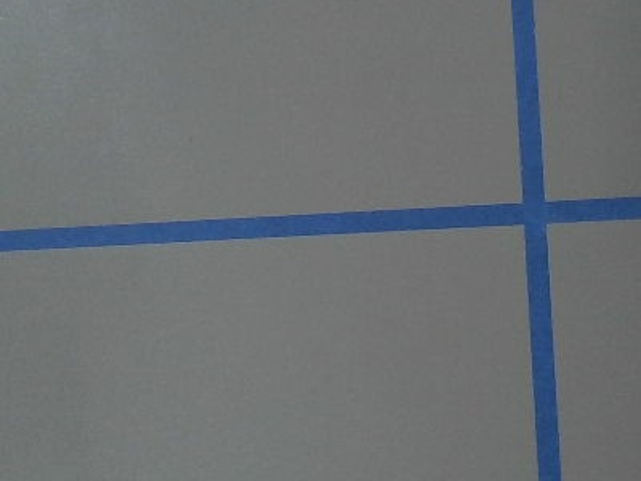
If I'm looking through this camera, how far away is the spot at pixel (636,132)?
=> approx. 12.8 inches
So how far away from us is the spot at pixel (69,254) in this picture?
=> approx. 14.3 inches
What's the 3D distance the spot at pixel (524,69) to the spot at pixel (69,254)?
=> approx. 9.1 inches
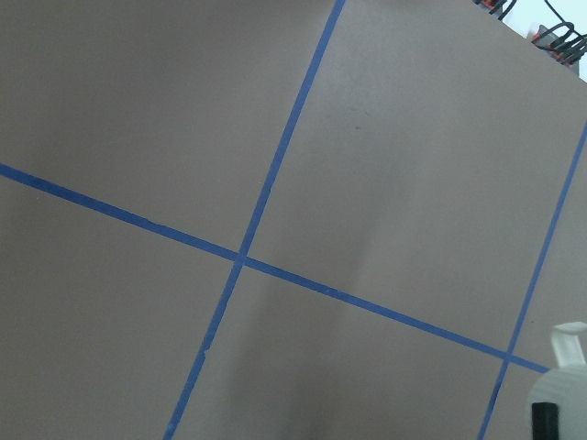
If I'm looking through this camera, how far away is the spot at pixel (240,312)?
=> approx. 17.9 inches
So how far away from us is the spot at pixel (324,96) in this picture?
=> approx. 18.7 inches
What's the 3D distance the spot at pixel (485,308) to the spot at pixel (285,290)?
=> approx. 10.9 inches
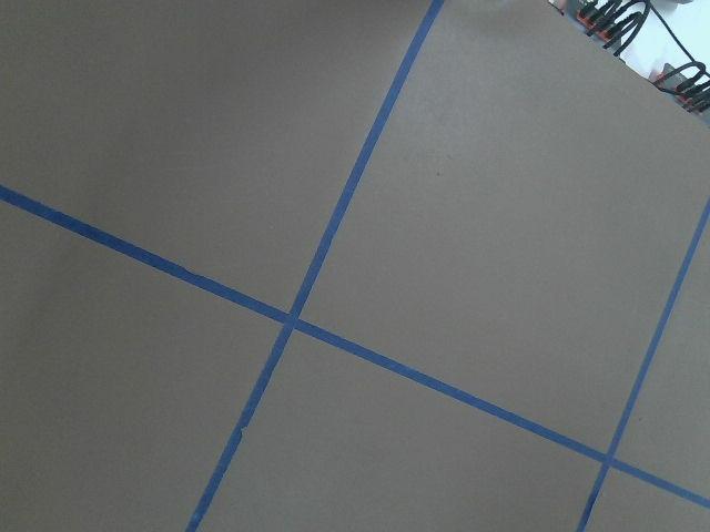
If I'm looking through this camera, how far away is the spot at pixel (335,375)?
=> approx. 18.7 inches
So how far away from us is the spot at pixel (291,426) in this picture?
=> approx. 18.2 inches
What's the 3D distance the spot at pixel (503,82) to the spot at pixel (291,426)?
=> approx. 15.4 inches
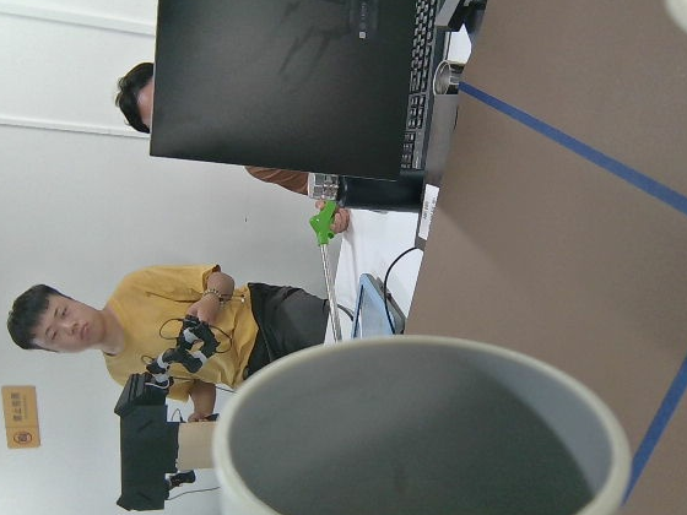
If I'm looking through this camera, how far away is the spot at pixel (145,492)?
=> approx. 64.6 inches
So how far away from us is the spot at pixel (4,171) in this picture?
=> approx. 94.2 inches
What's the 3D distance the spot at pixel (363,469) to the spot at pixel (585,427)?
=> approx. 2.4 inches
